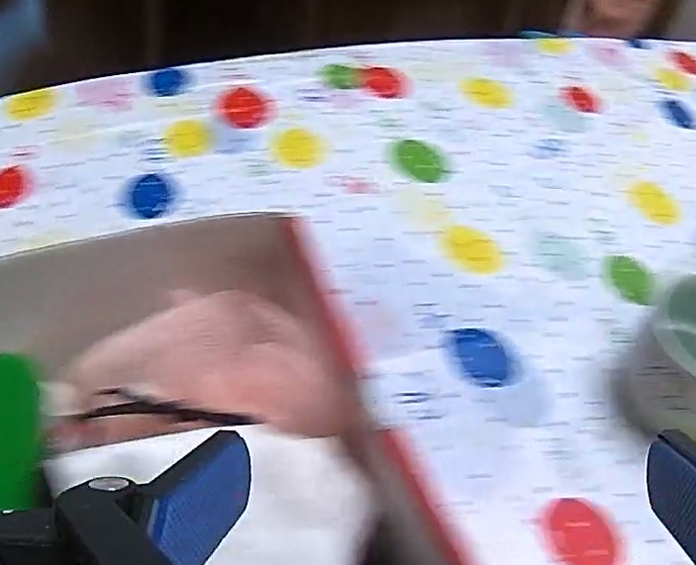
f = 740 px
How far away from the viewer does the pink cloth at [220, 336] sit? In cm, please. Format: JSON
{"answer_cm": 32.4}
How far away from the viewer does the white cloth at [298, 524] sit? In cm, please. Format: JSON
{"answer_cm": 25.3}
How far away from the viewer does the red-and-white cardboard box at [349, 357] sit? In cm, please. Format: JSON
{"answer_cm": 30.0}
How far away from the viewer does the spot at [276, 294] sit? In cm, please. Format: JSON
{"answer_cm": 36.4}
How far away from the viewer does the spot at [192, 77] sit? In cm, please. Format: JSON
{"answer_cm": 58.5}
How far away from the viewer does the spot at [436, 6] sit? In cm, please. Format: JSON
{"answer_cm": 218.5}
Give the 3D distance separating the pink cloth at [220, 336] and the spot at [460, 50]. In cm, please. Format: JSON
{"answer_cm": 44.9}
